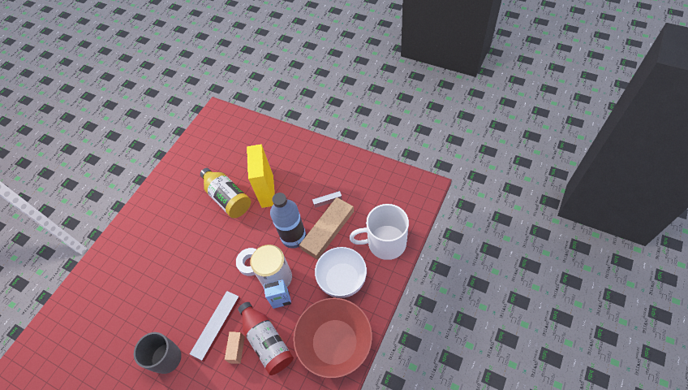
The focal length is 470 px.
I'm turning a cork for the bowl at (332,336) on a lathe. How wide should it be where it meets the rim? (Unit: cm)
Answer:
15.9
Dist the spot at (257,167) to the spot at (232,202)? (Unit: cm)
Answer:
11.7
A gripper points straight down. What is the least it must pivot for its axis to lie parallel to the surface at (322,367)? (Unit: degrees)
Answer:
36
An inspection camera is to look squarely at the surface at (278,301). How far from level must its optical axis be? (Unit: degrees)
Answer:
0
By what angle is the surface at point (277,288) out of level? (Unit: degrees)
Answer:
0
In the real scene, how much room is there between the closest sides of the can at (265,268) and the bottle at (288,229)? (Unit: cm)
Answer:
4.4
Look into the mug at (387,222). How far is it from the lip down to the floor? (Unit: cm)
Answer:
10.0
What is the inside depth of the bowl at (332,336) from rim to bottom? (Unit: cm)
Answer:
4.7
